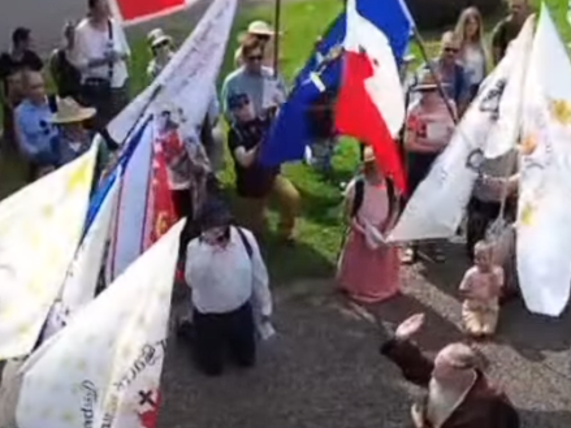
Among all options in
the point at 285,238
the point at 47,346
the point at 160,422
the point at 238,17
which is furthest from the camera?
the point at 238,17

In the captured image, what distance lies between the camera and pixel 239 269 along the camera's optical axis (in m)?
11.3

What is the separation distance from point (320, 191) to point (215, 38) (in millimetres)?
3036

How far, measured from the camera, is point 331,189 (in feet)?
47.2

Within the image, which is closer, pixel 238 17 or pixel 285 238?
pixel 285 238

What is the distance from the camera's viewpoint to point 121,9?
13.1 metres

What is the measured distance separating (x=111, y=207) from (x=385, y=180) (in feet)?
10.7

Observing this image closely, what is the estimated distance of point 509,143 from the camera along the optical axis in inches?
441

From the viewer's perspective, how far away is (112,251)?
32.4 feet

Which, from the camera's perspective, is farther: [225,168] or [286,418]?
[225,168]

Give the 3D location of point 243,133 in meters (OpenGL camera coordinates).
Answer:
(-0.31, 0.59, -13.23)

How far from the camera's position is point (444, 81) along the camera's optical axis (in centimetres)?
1349

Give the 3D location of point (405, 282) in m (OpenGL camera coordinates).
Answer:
(0.85, -0.49, -12.92)

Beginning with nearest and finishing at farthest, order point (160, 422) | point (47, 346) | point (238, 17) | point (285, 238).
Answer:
1. point (47, 346)
2. point (160, 422)
3. point (285, 238)
4. point (238, 17)

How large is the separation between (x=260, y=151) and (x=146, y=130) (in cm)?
296

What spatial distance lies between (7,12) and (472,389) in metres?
11.1

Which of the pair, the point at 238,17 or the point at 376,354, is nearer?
the point at 376,354

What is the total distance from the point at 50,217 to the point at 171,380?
2.84 metres

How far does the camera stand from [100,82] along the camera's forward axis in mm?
14376

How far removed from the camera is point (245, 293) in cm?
1143

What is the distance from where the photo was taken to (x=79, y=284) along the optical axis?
9288mm

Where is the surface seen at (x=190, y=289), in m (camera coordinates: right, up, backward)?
(-0.63, -0.50, -11.95)

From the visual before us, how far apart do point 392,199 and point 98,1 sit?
322cm
